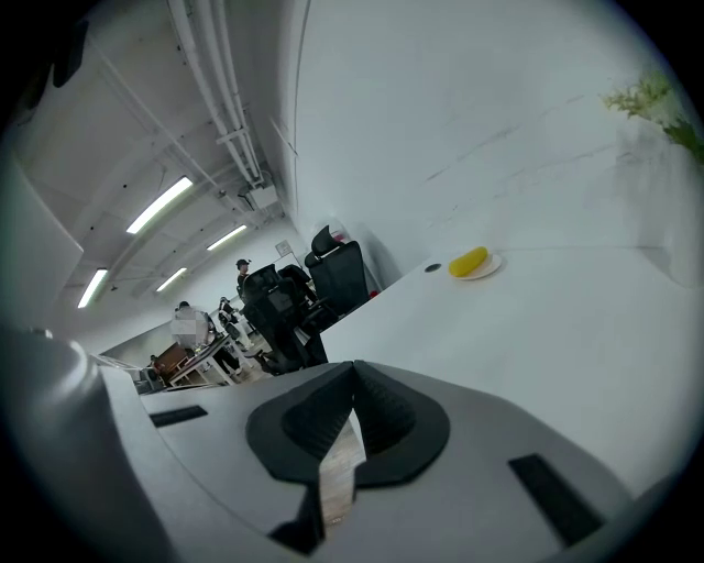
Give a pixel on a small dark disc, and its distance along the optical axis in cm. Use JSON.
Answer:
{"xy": [431, 267], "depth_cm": 63.1}

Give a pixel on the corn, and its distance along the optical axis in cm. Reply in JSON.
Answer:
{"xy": [470, 260], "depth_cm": 42.9}

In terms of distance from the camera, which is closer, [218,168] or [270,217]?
[218,168]

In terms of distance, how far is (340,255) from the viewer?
1308 millimetres

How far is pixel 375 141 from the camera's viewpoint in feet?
2.002

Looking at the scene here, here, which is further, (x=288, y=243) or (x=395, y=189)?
(x=288, y=243)

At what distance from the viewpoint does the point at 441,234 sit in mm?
636

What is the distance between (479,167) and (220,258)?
213.98 inches

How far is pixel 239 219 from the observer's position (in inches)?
152.91

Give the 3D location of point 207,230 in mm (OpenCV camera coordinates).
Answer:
(-4024, -1369, 3529)

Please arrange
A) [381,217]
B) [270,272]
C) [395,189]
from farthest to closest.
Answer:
[270,272], [381,217], [395,189]

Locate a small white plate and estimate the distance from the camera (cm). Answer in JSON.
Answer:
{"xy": [491, 267], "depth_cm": 39.1}

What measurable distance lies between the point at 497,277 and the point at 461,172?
0.337 meters

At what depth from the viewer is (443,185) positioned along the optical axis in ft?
1.617

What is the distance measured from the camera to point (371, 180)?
81.6 centimetres

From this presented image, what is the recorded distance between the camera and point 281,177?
9.011 ft

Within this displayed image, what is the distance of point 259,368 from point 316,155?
130.08 inches

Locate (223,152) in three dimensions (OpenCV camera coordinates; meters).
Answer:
(-2.278, -2.221, 1.987)

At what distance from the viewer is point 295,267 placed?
7.642 feet

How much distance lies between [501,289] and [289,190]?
328.5 cm
